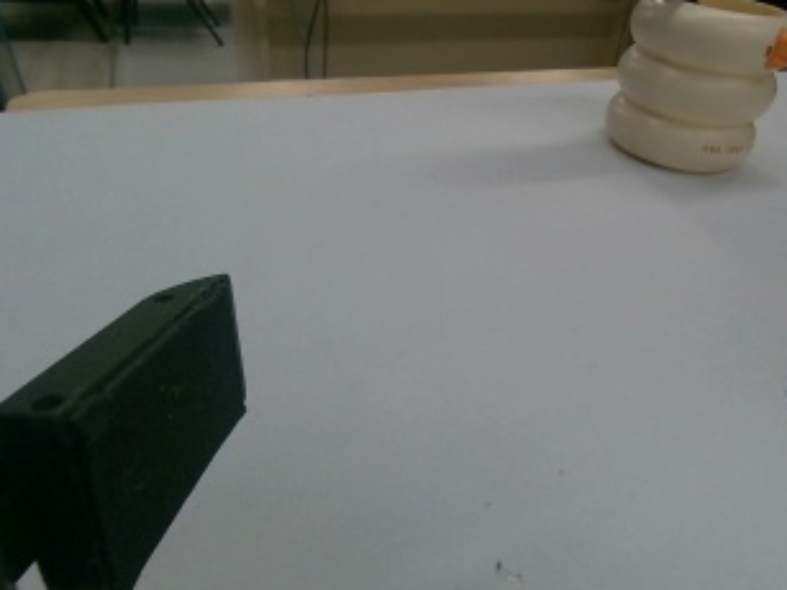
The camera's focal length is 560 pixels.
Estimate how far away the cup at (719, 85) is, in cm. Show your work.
Physical span ~ 9.8 cm
Opposite edges: (622, 60), (773, 100)
Span in the image = sqrt((773 - 622)**2 + (100 - 60)**2) = 156 px
Depth = focal length * physical span / span in the image = 560 * 9.8 / 156 = 35.2 cm
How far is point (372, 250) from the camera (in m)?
0.26
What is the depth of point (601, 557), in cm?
15.4
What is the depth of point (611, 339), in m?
0.23
